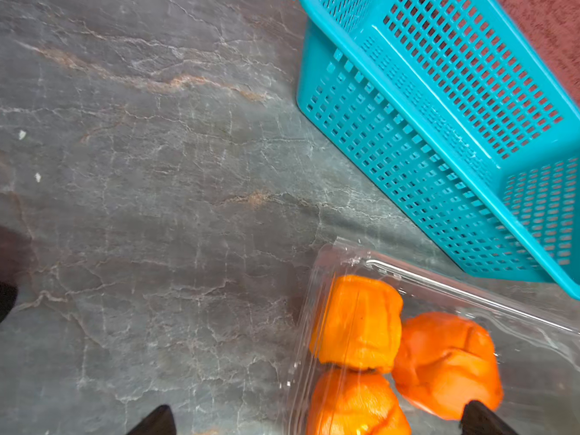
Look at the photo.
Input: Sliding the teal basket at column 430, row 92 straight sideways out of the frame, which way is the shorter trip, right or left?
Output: Right.
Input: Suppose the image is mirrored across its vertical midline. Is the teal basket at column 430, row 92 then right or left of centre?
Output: Left.
